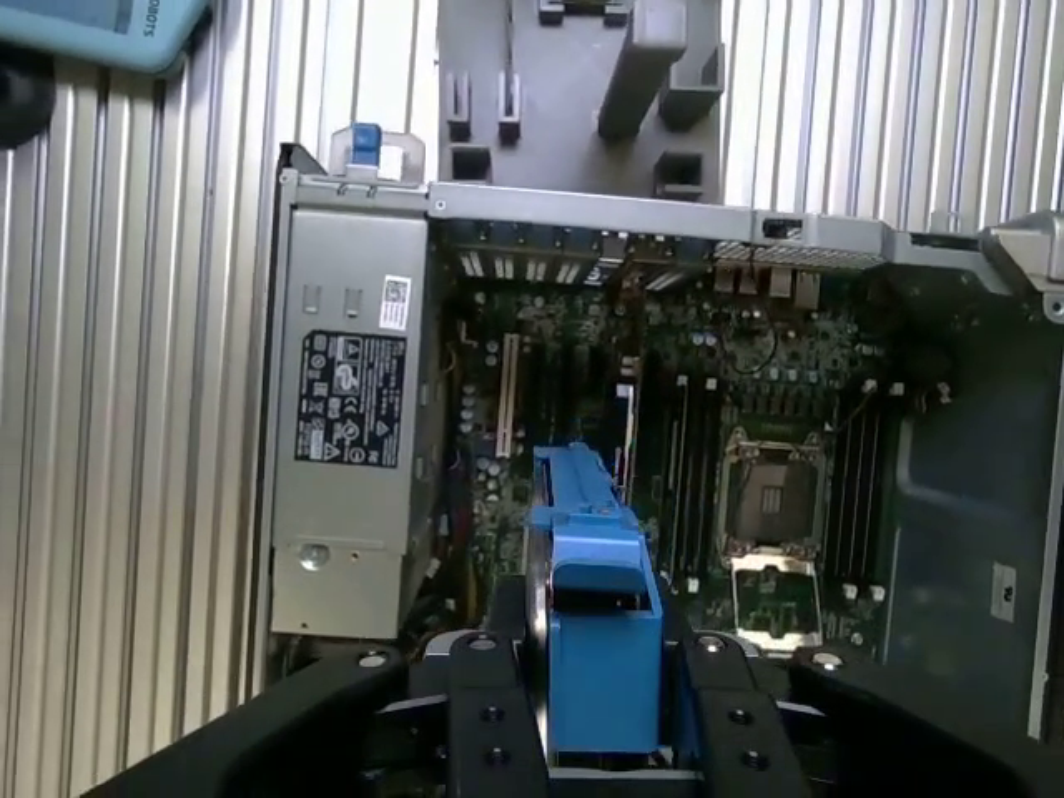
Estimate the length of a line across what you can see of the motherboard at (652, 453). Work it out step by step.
Physical span ≈ 31.0 cm
Edge pixels: (455, 436), (881, 474)
Apparent span = √((881 − 455)² + (474 − 436)²) = 428 px
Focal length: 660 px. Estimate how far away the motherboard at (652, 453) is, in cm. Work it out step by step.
Distance = focal length × physical span ÷ apparent span = 660 × 31.0 ÷ 428 = 47.8 cm
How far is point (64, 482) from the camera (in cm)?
47.6
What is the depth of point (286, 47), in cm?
47.6
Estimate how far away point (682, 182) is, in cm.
45.9
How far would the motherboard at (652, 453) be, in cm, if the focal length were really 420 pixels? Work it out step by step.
Distance = focal length × physical span ÷ apparent span = 420 × 31.0 ÷ 428 = 30.4 cm
